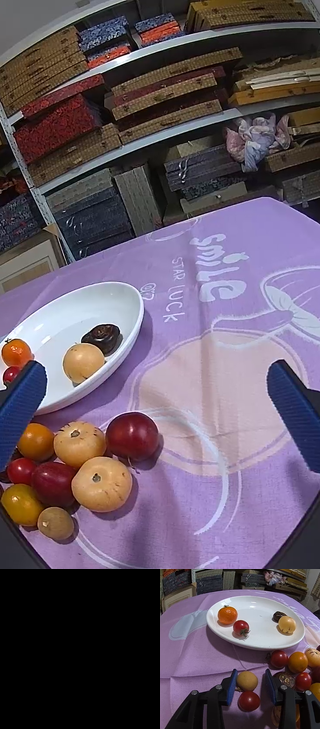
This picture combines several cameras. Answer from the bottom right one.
### The stemmed tomato at [241, 627]: how wide, in cm?
3.3

### How far does the camera sit from the dark brown dried-looking fruit at [285, 680], in cm?
10.8

### Find the depth of the purple-clothed bench at [189, 655]. Answer in cm.
13.7

### Work out how far the pale yellow fruit at [287, 625] is from the camera's viewpoint. Answer in cm.
17.5

